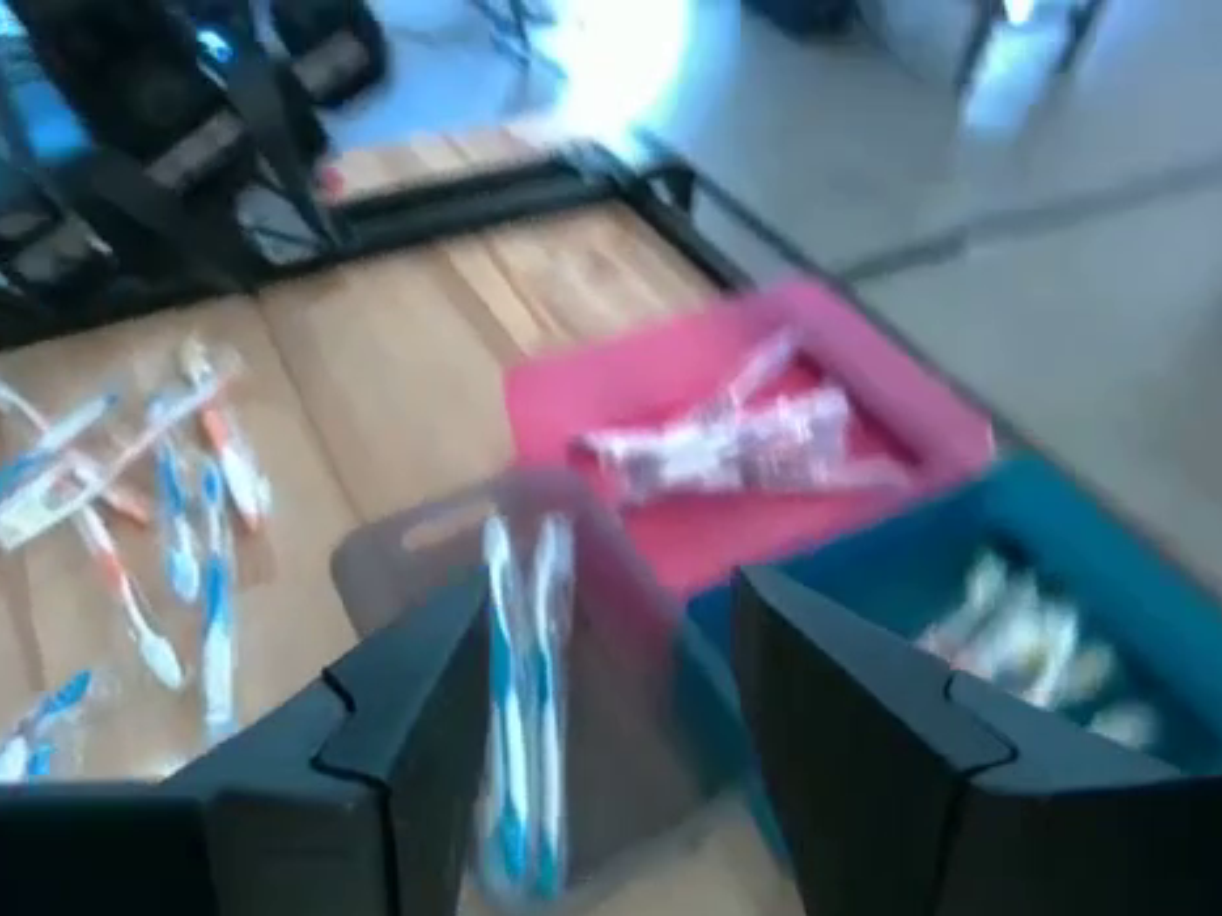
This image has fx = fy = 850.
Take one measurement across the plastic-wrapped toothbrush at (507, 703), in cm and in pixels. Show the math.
Actual span ≈ 17.2 cm
Opposite edges: (507, 527), (507, 883)
Span in the image = 883 − 527 = 356 px
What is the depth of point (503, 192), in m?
0.774
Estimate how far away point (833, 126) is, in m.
2.779
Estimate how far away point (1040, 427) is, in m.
1.846
